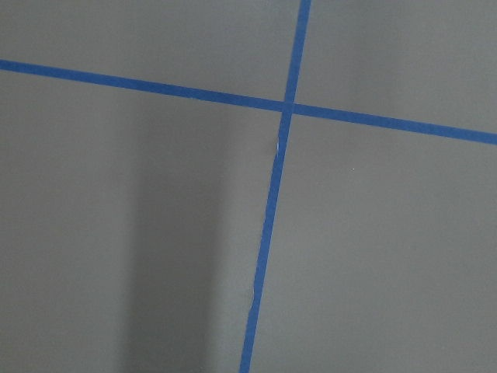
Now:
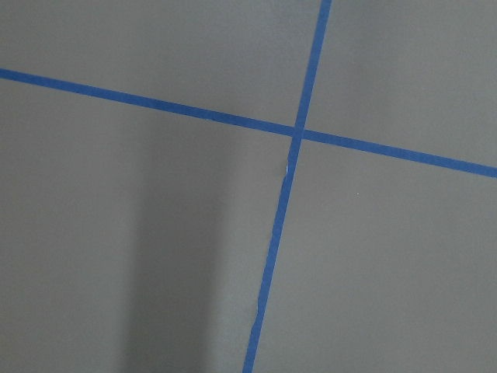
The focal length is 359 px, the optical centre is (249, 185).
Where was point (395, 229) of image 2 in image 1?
[394, 204]
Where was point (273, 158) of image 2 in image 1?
[263, 135]
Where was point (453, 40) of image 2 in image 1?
[449, 0]
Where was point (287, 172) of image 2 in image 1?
[278, 150]
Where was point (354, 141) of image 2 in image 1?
[347, 114]
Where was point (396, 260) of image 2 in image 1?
[396, 237]
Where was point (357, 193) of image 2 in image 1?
[353, 169]
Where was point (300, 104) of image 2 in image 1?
[288, 77]
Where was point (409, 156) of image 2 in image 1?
[406, 126]
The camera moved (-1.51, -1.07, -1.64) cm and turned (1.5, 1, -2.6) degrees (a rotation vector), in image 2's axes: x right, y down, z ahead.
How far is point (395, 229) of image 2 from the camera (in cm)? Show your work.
Same point in image 1: (394, 204)
Lens distortion: small
Without the rotation = (394, 204) rotated by (-1.5, -1, 2.6) degrees = (386, 220)
Parallax in x = 386 - 395 = -9 px, too small to triangulate
Depth by eye ≈ 36.9 cm
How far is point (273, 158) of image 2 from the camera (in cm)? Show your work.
Same point in image 1: (263, 135)
Lens distortion: small
Without the rotation = (263, 135) rotated by (-1.5, -1, 2.6) degrees = (259, 145)
Parallax in x = 259 - 273 = -14 px
Pixels from centre = 259 - 249 = 10 px
Depth = (focal length * move right - pixels from centre * move ahead) / parallax = (359 * (-1.51) - 10 * (-1.64)) / (-14) = (-542.09 - (-16.4)) / (-14) = -525.69 / (-14) = 37.5 cm
